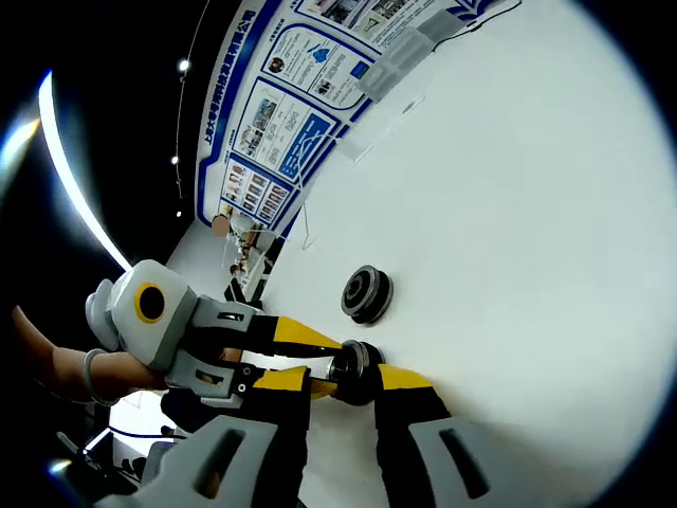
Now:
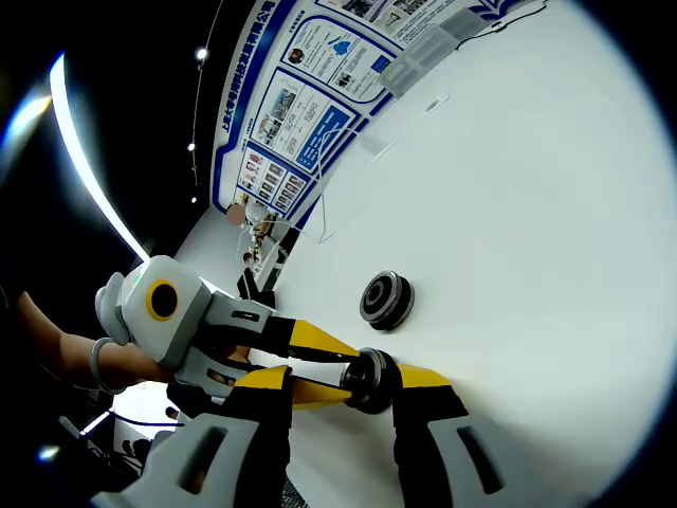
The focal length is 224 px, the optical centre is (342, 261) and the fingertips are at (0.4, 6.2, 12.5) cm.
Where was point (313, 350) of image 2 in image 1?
[297, 345]
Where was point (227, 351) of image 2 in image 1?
[214, 353]
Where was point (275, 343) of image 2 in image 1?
[260, 341]
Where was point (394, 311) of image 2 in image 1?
[373, 303]
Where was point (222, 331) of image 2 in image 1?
[209, 334]
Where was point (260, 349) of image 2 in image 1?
[248, 350]
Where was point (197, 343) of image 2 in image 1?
[185, 346]
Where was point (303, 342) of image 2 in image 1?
[286, 337]
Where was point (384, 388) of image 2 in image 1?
[367, 381]
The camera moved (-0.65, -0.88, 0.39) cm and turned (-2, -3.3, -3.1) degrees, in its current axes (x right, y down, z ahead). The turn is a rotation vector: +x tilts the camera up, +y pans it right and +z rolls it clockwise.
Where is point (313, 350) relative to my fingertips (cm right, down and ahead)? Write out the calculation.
Same point in image 1: (297, 345)
Lens distortion: small
Corrected for the turn = (297, 345) rotated by (2, 3.3, 3.1) degrees = (307, 333)
Shift in y = 333 - 350 = -17 px
Pixels from centre = 333 - 261 = 72 px
Depth = (focal length · move down - pixels from centre · move ahead) / shift = (224 · (-0.88) - 72 · 0.39) / (-17) = (-197.12 - 28.08) / (-17) = -225.2 / (-17) = 13.2 cm
Right of the camera ≈ -1.8 cm
Down from the camera ≈ 5.6 cm
From the fingertips = (right, down, depth) - fingertips = (-1.8, 5.6, 13.2) - (0.4, 6.2, 12.5) = (-2.2, -0.6, 0.7) cm
Between the fingers? maybe
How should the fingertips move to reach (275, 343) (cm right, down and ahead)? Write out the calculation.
Same point in image 1: (260, 341)
Lens distortion: small
Corrected for the turn = (260, 341) rotated by (2, 3.3, 3.1) degrees = (271, 327)
Shift in y = 327 - 343 = -16 px
Pixels from centre = 327 - 261 = 66 px
Depth = (focal length · move down - pixels from centre · move ahead) / shift = (224 · (-0.88) - 66 · 0.39) / (-16) = (-197.12 - 25.74) / (-16) = -222.86 / (-16) = 13.9 cm
Right of the camera ≈ -4.5 cm
Down from the camera ≈ 5.5 cm
From the fingertips = (right, down, depth) - fingertips = (-4.5, 5.5, 13.9) - (0.4, 6.2, 12.5) = (-4.9, -0.7, 1.4) cm
Between the fingers? maybe
